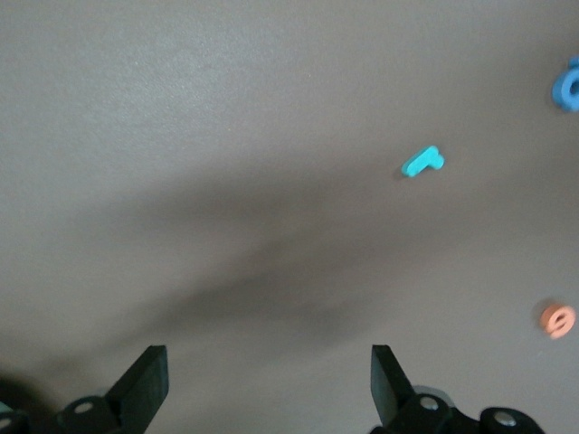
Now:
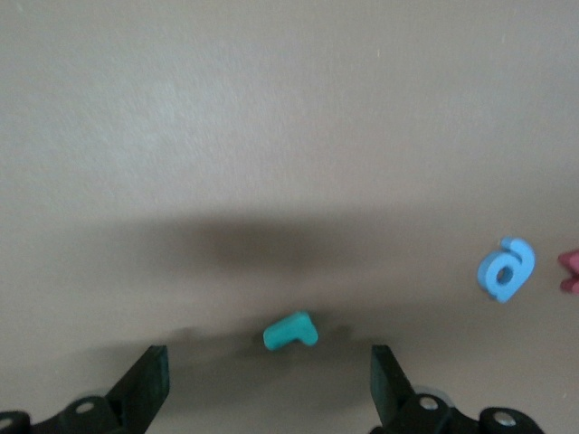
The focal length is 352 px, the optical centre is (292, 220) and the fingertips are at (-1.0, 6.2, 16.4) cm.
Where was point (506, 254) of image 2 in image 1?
[575, 70]
